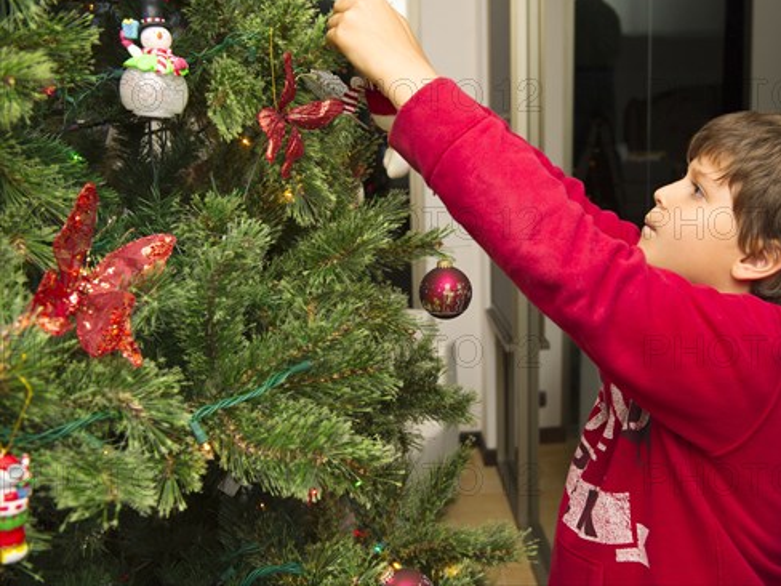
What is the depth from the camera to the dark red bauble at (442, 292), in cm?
113.2
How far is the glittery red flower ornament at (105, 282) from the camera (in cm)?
64.1
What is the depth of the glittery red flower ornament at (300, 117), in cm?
81.2
